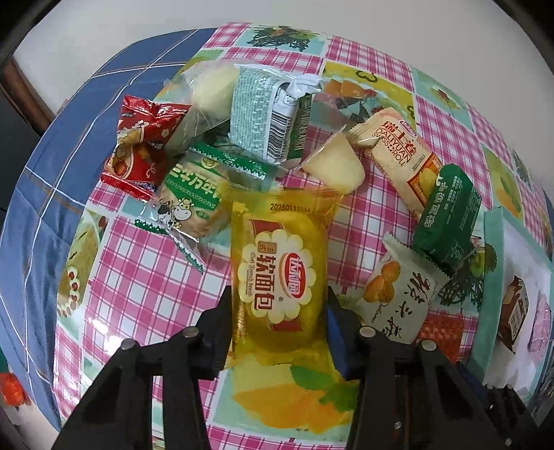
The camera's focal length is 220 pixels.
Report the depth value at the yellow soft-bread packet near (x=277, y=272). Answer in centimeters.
~9.0 centimeters.
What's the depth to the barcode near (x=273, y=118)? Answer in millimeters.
~121 millimeters.
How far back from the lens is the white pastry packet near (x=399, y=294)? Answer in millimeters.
~112 millimeters.
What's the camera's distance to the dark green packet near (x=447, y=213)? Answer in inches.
~4.5 inches.
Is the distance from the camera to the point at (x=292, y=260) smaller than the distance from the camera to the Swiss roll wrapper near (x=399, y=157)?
Yes.
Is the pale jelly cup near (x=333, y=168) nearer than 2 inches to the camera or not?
No.
